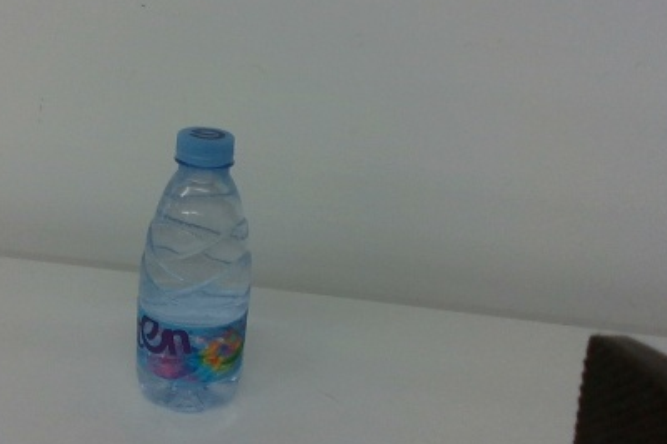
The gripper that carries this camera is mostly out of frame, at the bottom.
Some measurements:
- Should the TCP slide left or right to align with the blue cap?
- Left.
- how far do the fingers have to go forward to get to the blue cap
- 11.2 inches.
